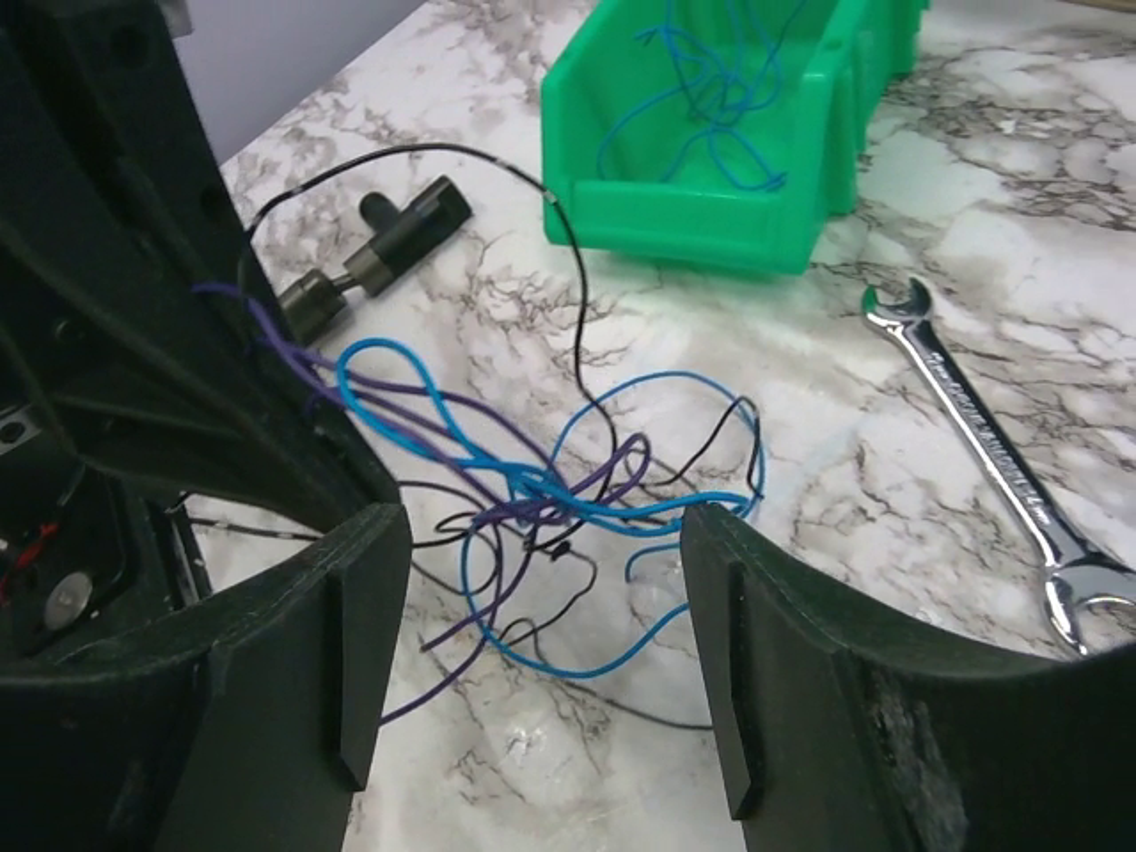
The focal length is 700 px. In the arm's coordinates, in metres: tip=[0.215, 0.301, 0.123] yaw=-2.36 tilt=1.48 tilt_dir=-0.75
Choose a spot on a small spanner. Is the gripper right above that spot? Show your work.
Small spanner: at (1087, 577)
Spot straight below the gripper: (668, 660)
Offset right in the picture ≈ 0.125 m
Offset up in the picture ≈ 0.008 m
Picture right, in the arm's axes = (cos(yaw), sin(yaw)) = (cos(-2.36), sin(-2.36)) = (-0.710, -0.704)
Picture up, in the arm's axes = (-sin(yaw), cos(yaw)) = (0.704, -0.710)
Move = offset right × picture right + offset up × picture up = 0.125 × (-0.710, -0.704) + 0.008 × (0.704, -0.710) = (-0.083, -0.094) m
Target = tip + move = (0.215, 0.301) + (-0.083, -0.094) = (0.132, 0.207) m
Length of the move = √((-0.083)² + (-0.094)²) = 0.125 m
Lined up (within 0.02 m)? 0.125 ≥ 0.02, so no
